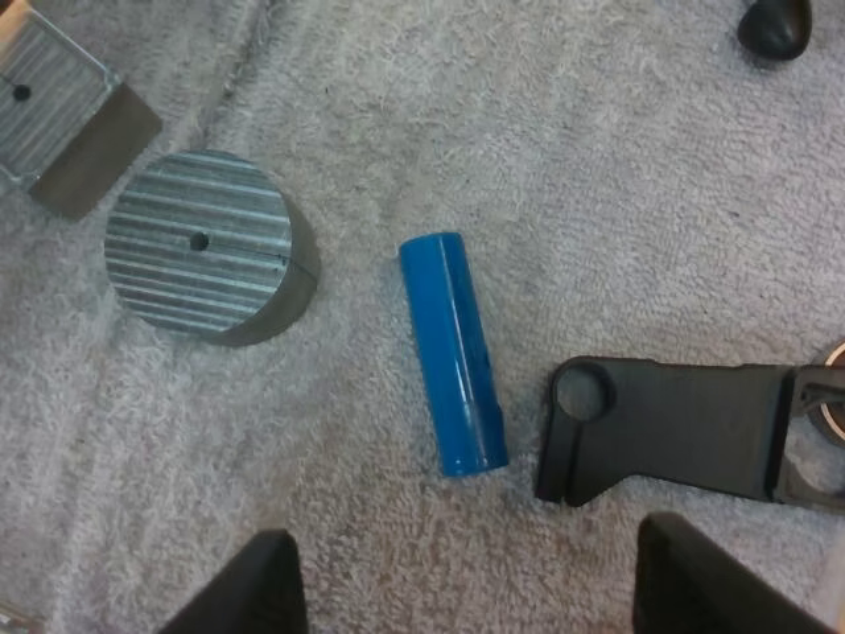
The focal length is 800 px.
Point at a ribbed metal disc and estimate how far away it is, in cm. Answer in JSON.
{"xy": [197, 259], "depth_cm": 20.5}
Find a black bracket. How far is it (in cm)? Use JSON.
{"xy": [675, 431], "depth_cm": 20.6}
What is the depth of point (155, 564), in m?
0.23
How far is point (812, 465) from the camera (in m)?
0.21
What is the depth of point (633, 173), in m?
0.23
